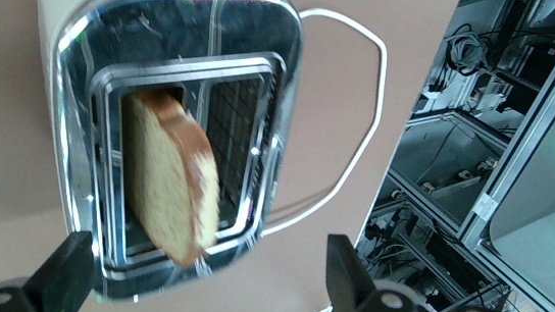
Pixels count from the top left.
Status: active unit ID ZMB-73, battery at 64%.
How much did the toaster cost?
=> Can't tell from the photo.
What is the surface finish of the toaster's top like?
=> It is shiny and reflective, like polished metal.
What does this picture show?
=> A slice of bread rests in the slot of a shiny toaster on a beige surface, with dark gripper fingers at the bottom edge and metal framing and cables off to the right.
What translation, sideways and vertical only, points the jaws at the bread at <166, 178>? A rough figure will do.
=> left: 31 mm and up: 6 mm
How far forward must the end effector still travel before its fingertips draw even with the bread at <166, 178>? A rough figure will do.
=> 66 mm
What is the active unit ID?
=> The active unit ID is ZMB-73.
